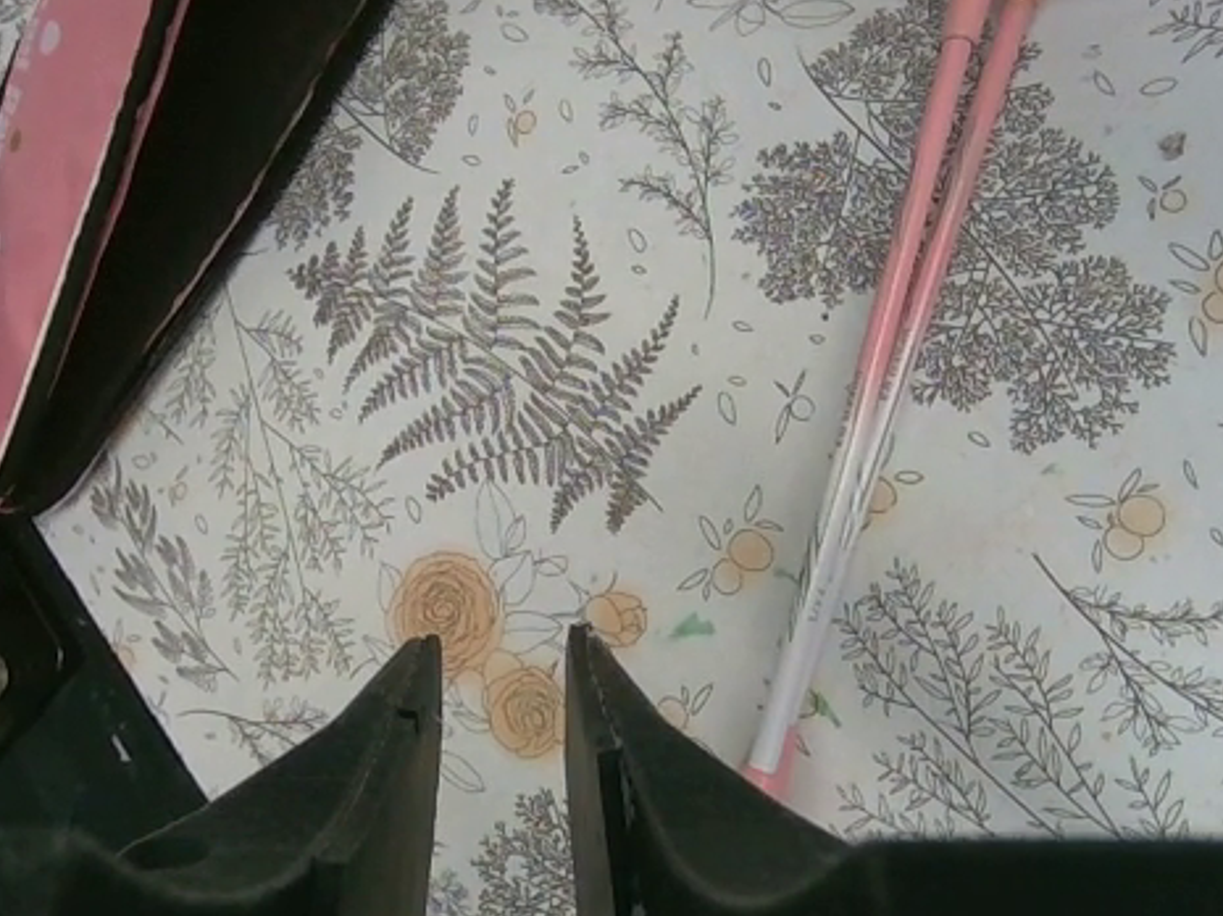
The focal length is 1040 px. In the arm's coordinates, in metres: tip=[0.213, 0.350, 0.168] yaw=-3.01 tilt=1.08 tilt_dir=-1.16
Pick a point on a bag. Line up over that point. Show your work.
Bag: at (161, 43)
Spot straight below the gripper: (754, 667)
Offset right in the image ≈ -0.158 m
Offset up in the image ≈ 0.187 m
Image right, in the arm's axes = (cos(yaw), sin(yaw)) = (cos(-3.01), sin(-3.01)) = (-0.991, -0.131)
Image up, in the arm's axes = (-sin(yaw), cos(yaw)) = (0.131, -0.991)
Move = offset right · image right + offset up · image up = -0.158 · (-0.991, -0.131) + 0.187 · (0.131, -0.991) = (0.181, -0.165) m
New position = tip + move = (0.213, 0.350) + (0.181, -0.165) = (0.394, 0.185) m
Distance to move = √(0.181² + (-0.165)²) = 0.245 m
Lined up to begin with (within 0.02 m)? 0.245 ≥ 0.02, so no
